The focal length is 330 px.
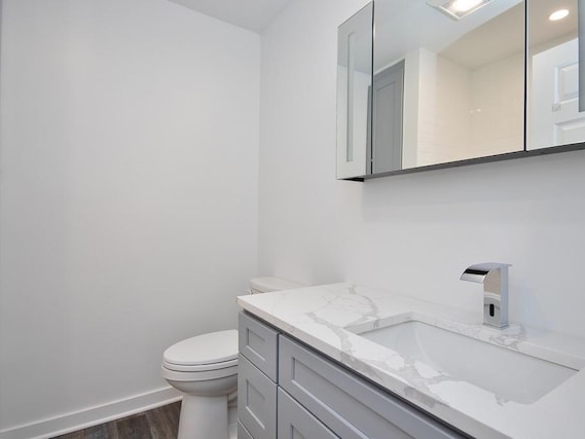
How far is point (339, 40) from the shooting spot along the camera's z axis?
4.86 ft

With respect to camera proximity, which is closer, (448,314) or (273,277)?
(448,314)

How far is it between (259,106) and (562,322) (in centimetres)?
208

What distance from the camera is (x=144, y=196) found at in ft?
6.44

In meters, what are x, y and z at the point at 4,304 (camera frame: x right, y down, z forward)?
(-1.41, 0.42, 1.61)

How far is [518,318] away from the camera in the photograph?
0.95 m

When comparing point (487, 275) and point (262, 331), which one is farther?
point (262, 331)

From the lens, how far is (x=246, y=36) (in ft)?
7.60

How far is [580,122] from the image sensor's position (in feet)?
2.55

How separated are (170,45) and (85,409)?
7.11 feet

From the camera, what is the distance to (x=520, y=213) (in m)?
0.95

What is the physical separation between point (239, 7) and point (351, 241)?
165cm

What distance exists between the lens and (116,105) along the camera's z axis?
1.89m

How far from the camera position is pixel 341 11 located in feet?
5.25

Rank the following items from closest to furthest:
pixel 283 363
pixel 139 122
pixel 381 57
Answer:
pixel 283 363 → pixel 381 57 → pixel 139 122

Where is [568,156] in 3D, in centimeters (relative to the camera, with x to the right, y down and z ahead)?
(72, -16, 85)

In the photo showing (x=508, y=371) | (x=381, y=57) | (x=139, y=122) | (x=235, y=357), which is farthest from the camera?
(x=139, y=122)

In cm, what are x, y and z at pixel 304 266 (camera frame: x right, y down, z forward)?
(7, 27, 186)

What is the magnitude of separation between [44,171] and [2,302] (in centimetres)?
68

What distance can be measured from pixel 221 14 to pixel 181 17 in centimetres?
26

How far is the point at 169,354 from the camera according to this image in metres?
1.60

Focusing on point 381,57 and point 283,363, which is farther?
point 381,57

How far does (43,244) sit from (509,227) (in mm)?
2070
